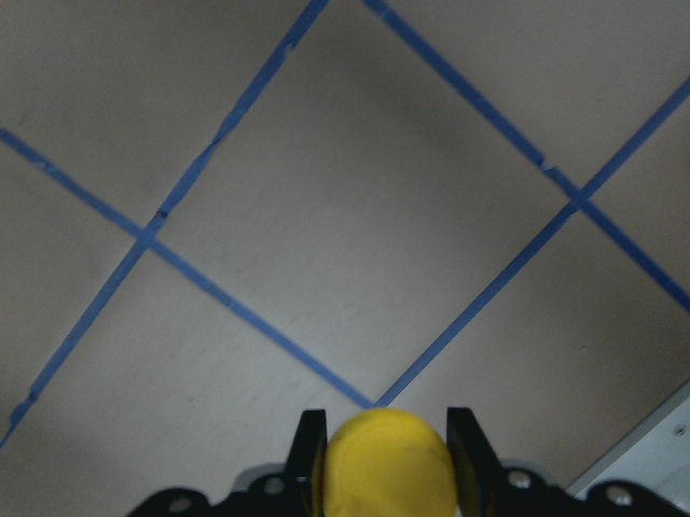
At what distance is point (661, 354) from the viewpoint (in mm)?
428

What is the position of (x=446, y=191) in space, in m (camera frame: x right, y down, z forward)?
(0.077, -0.052, 0.386)

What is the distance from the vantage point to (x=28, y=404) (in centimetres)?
43.9

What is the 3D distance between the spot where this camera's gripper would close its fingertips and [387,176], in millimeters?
254

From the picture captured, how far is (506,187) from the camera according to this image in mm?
385

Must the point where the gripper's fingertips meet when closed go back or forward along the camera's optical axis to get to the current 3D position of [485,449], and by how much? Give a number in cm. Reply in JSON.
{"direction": "back", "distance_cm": 3.2}

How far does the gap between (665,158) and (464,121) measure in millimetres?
158

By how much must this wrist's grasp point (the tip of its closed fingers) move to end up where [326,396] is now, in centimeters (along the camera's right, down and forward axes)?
(-3.0, 6.3, 27.8)

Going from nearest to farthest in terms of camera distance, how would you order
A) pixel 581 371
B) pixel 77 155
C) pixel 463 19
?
pixel 463 19
pixel 77 155
pixel 581 371

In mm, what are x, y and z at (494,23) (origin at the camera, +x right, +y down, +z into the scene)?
(103, -165, 350)

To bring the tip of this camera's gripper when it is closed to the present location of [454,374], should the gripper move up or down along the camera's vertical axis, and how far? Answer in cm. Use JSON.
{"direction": "down", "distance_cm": 4.2}

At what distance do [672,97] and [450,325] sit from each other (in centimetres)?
23.8

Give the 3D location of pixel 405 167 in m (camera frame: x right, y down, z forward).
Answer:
(0.044, -0.069, 0.380)

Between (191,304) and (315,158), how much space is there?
0.516ft

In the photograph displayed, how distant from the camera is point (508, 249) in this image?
1.312 ft

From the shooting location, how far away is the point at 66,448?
45.2 cm

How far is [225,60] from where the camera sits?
35.8cm

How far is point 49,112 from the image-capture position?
1.207 feet

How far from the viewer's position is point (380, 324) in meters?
0.42

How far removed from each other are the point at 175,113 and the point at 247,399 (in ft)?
0.80

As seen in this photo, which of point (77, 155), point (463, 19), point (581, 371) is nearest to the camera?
point (463, 19)

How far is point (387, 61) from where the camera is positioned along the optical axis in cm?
35.8

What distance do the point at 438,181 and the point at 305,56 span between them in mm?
133

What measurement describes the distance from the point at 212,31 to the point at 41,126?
0.15 metres

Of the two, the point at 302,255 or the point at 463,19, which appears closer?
the point at 463,19

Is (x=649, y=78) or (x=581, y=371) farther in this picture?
(x=581, y=371)

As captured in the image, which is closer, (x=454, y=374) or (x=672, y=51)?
(x=672, y=51)
